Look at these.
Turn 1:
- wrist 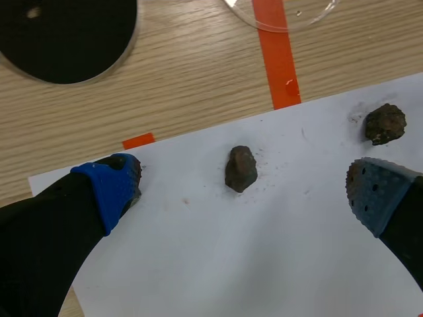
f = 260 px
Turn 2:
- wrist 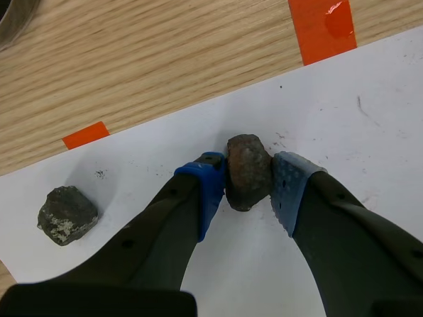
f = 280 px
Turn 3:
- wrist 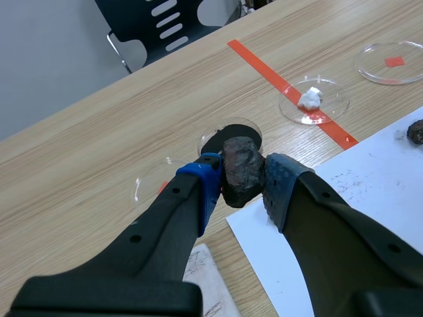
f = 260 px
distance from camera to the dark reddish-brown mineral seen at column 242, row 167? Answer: 138 mm.
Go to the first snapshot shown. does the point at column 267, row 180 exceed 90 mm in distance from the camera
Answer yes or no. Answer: Yes.
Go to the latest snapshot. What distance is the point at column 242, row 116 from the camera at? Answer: 383 mm from the camera.
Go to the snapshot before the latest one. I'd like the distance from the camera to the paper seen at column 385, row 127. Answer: I'd say 113 mm.
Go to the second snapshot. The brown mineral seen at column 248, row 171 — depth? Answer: Depth: 119 mm.
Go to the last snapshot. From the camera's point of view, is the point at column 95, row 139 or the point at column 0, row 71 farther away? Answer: I'd go with the point at column 0, row 71.
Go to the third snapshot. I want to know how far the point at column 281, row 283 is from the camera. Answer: Somewhere near 244 mm.
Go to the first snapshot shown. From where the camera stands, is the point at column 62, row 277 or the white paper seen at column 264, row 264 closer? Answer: The point at column 62, row 277 is closer.
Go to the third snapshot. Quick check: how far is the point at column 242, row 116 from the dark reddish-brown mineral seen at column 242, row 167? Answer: Looks like 257 mm.
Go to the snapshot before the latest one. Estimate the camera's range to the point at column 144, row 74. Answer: About 110 mm.
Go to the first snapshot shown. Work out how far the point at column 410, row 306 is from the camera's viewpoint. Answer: Roughly 224 mm from the viewpoint.
